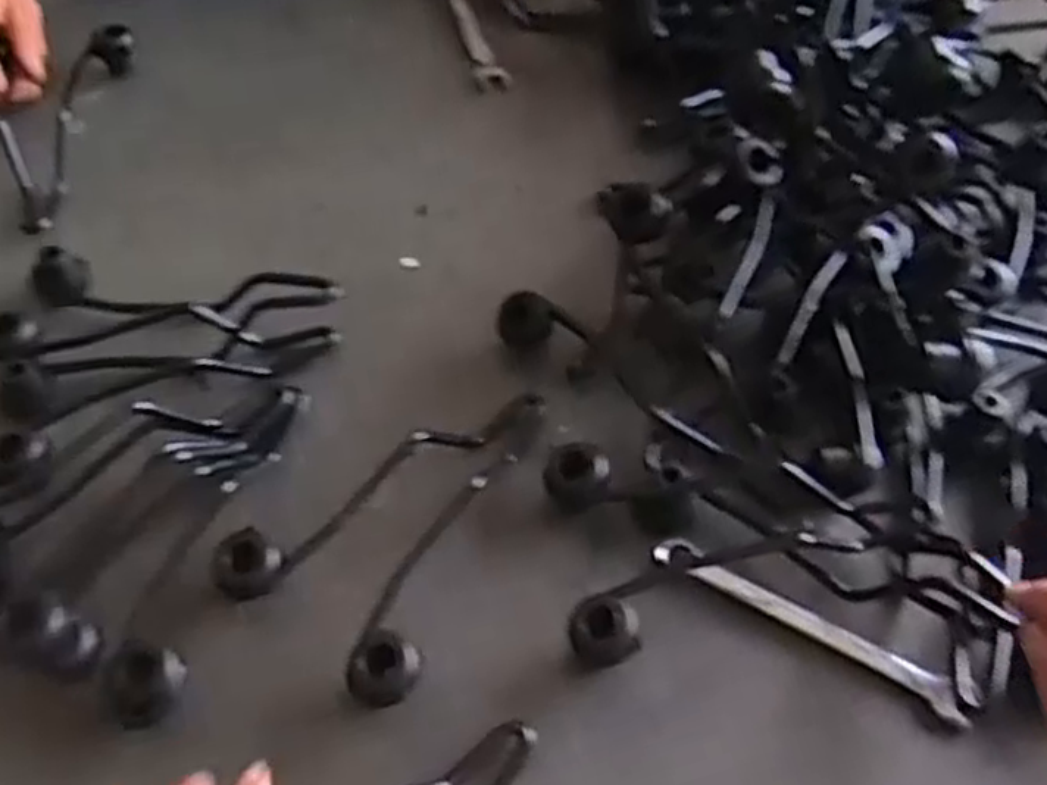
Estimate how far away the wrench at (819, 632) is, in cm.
52.6
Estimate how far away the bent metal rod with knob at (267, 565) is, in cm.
56.1
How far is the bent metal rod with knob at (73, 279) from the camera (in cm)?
64.1
